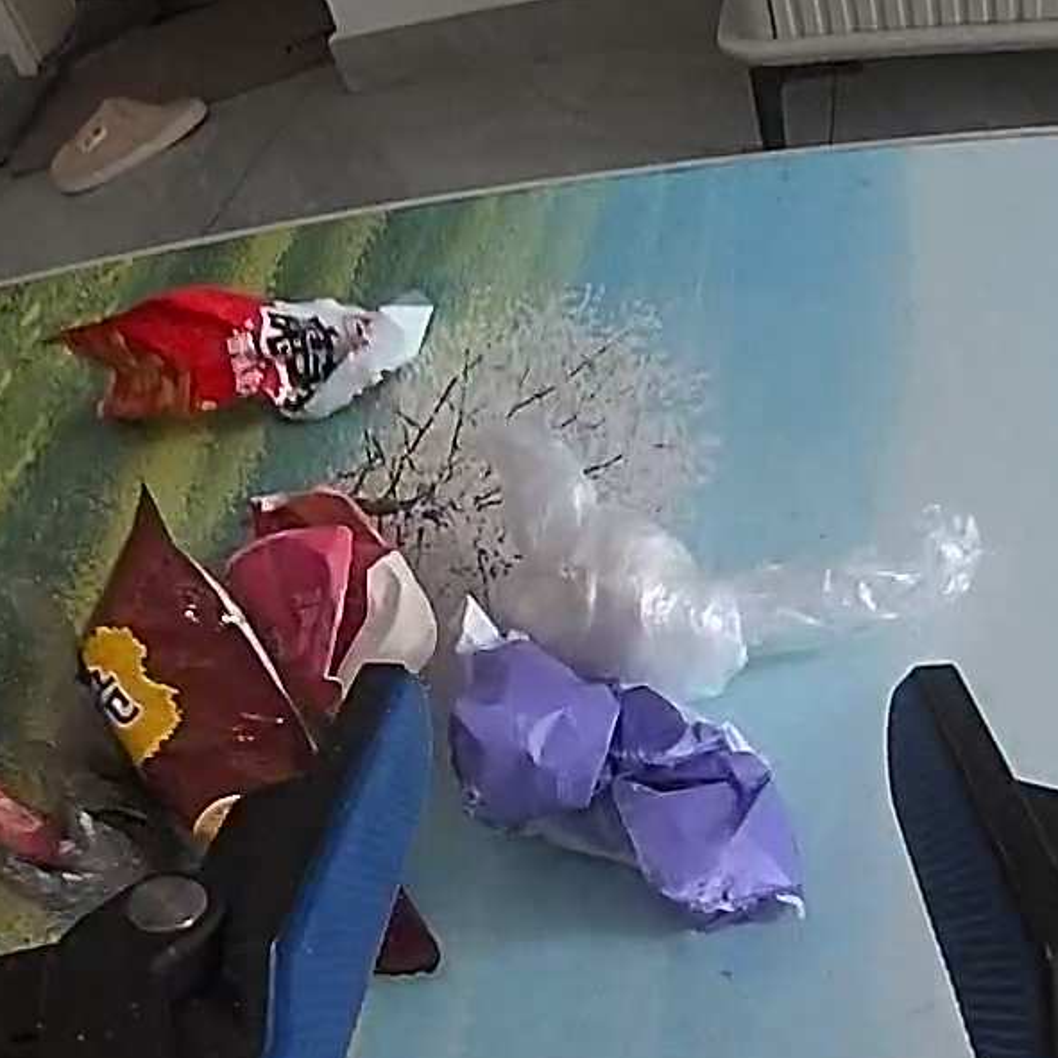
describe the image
An open gripper with blue pads is over a table with a painted landscape surface, where several crumpled wrappers and a piece of clear plastic are scattered, with a slipper on the tiled floor behind.

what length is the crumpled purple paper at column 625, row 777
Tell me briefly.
Roughly 6.2 cm at its longest.

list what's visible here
Red and white wrapper, dark red packaging with a yellow patch, crumpled purple wrapper, clear plastic, gripper jaws, printed tabletop and a slipper on the floor.

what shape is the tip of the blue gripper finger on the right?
It's rounded on its outer edge and narrows toward the top.

